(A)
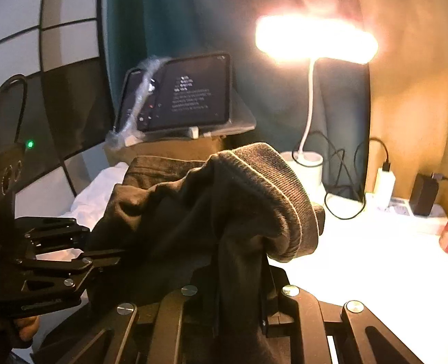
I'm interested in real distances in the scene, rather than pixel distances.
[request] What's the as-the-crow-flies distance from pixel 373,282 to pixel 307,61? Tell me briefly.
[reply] Somewhere around 0.348m.
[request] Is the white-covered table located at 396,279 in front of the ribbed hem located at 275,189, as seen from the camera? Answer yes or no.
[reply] no
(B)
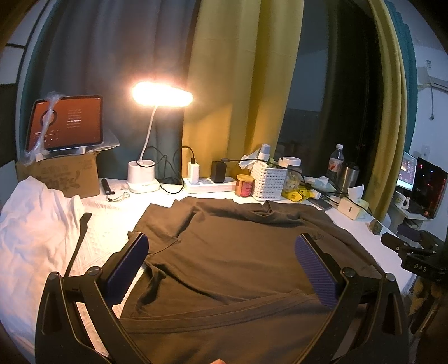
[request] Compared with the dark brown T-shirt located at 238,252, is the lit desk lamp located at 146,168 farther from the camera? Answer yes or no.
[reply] yes
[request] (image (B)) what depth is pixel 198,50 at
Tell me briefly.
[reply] About 0.383m.
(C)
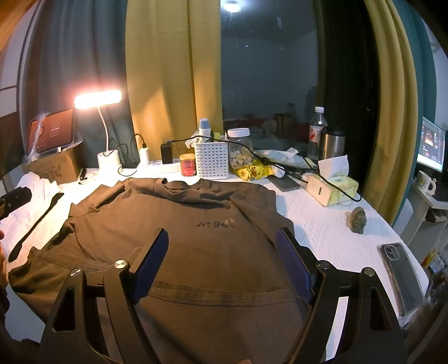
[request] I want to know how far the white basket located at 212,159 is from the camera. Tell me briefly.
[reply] Approximately 0.487m.
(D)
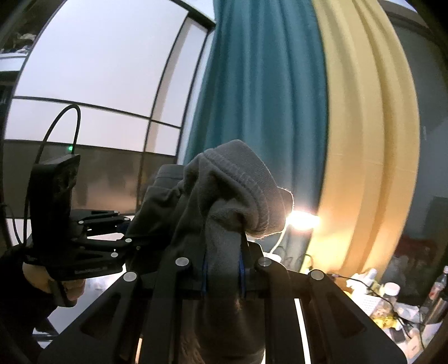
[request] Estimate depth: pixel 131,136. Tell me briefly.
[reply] I'd estimate 0.552m.
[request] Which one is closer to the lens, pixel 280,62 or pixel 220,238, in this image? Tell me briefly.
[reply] Pixel 220,238 is nearer the lens.
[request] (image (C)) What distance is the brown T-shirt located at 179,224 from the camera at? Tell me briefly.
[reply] Approximately 0.332m.
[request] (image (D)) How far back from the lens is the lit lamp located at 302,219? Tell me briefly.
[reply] 0.446m.
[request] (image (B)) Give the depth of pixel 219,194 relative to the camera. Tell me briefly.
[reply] Depth: 0.550m.
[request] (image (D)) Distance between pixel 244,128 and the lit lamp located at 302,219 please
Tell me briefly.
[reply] Somewhere around 0.395m.
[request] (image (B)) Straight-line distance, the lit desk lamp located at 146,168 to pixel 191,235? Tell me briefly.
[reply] Looks like 0.277m.
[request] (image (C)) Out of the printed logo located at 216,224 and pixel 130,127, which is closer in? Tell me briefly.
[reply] Pretty sure it's the printed logo located at 216,224.
